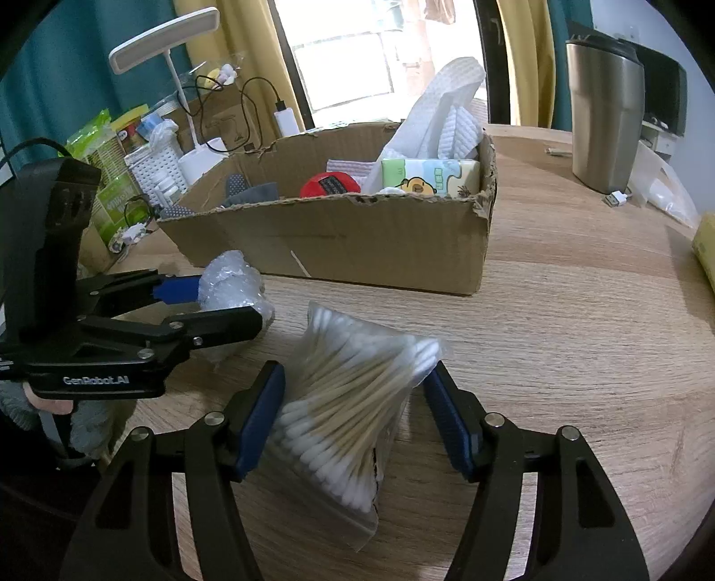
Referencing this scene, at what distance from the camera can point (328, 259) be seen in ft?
0.538

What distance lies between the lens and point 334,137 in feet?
0.727

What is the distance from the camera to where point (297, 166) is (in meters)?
0.254

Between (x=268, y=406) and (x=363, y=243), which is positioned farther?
(x=363, y=243)

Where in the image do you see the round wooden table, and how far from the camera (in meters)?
[581,334], 0.113 meters

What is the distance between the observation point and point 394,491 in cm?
9.4

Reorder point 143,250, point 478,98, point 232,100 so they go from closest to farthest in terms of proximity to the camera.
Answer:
1. point 143,250
2. point 232,100
3. point 478,98

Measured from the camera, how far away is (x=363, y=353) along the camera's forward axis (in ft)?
0.351

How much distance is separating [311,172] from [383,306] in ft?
0.553

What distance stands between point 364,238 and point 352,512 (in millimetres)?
129

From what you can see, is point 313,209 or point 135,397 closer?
point 135,397

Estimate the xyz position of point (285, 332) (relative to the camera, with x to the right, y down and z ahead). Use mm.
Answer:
(-42, 25, 167)

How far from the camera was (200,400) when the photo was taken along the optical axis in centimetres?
14.5

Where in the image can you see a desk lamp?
[164,45]

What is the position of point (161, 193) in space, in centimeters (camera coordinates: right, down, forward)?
(-33.3, -17.1, 37.2)

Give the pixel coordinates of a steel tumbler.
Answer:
(604, 111)

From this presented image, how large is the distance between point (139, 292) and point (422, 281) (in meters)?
0.187

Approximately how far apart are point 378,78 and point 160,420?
2531 mm

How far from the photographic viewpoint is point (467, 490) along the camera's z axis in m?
0.085

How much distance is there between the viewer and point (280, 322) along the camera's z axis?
17.3cm
